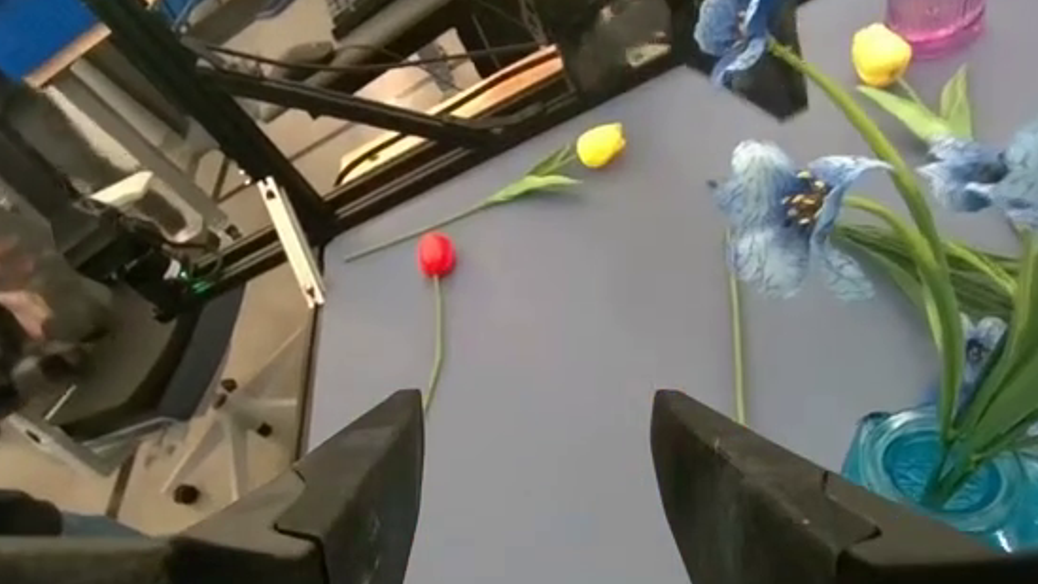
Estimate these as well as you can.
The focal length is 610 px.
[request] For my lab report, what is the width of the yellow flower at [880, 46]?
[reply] 0.048 meters.
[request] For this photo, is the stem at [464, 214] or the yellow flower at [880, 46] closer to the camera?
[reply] The yellow flower.
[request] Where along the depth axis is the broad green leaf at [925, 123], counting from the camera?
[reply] 0.425 meters.
